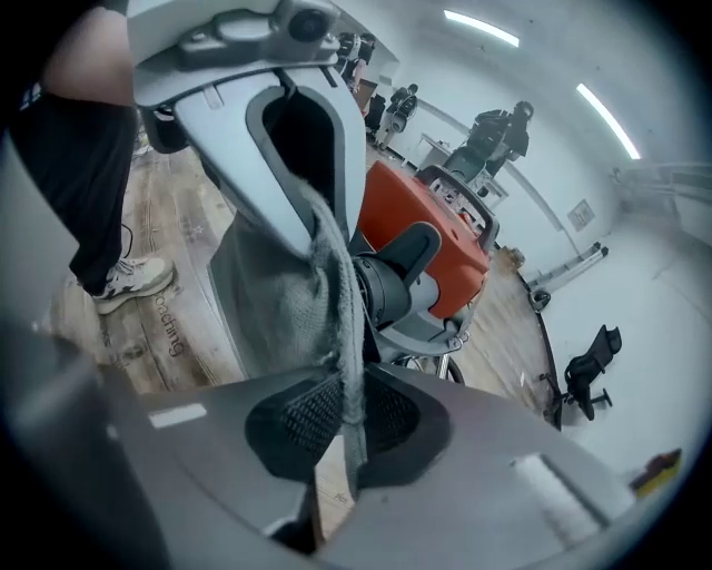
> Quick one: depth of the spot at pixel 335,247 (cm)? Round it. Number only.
9
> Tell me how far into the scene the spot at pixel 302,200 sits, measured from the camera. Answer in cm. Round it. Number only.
8
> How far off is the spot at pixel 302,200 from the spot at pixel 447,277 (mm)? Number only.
137
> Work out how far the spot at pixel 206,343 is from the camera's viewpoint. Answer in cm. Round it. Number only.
31
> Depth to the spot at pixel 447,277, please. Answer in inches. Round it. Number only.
6
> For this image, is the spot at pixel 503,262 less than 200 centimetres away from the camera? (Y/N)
N
